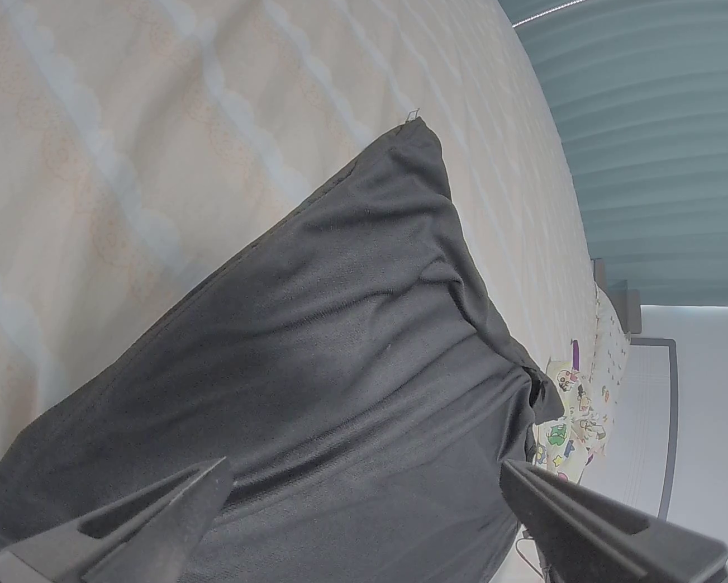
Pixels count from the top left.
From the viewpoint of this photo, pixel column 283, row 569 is 4.8 in away.
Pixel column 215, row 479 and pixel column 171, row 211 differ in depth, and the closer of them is pixel column 215, row 479.
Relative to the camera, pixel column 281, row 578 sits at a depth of 4.8 in.
